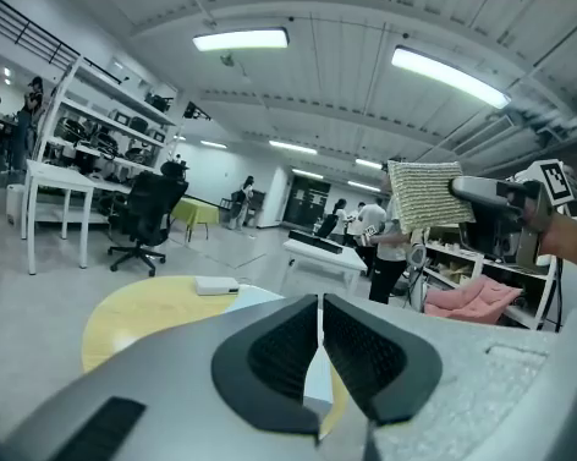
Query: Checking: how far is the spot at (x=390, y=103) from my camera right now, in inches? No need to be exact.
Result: Depth: 80 in.
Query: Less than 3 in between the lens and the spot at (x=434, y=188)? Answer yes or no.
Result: no
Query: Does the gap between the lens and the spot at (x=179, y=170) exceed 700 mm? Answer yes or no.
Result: yes
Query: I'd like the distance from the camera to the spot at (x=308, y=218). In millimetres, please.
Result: Roughly 5136 mm.
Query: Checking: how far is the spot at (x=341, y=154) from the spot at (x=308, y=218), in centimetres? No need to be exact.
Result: They're about 197 cm apart.
